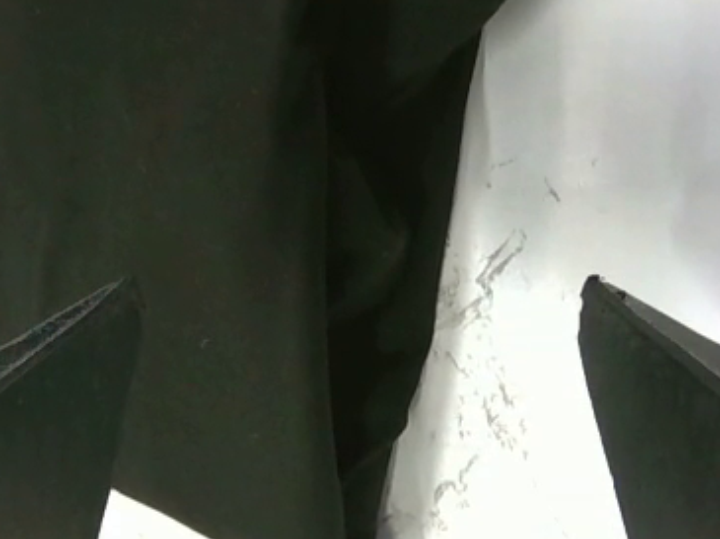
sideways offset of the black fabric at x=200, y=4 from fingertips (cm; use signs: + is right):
-3.8
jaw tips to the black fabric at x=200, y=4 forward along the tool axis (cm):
7.4
